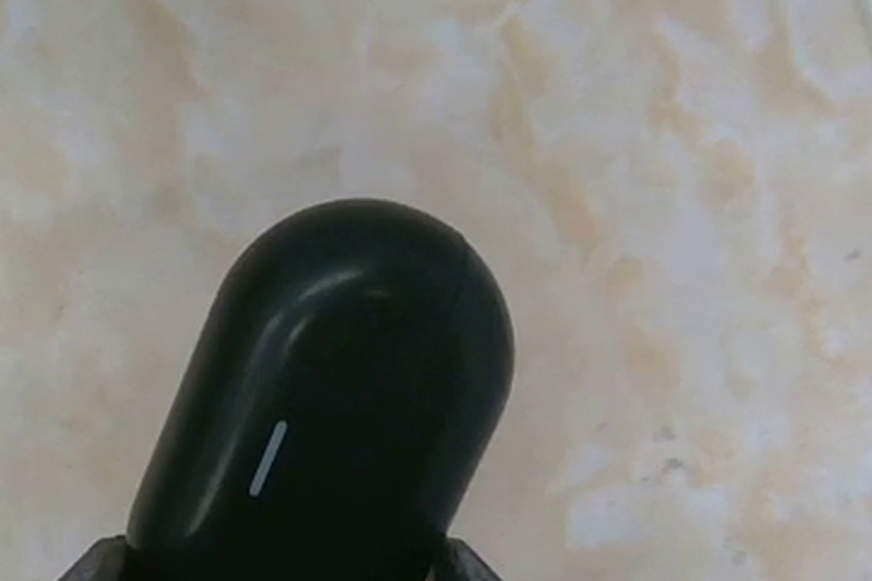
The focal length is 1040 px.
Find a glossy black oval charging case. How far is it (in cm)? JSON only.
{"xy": [339, 399], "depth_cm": 12.5}
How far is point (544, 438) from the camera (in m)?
0.21
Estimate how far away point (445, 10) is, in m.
0.20
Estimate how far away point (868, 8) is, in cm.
21.7
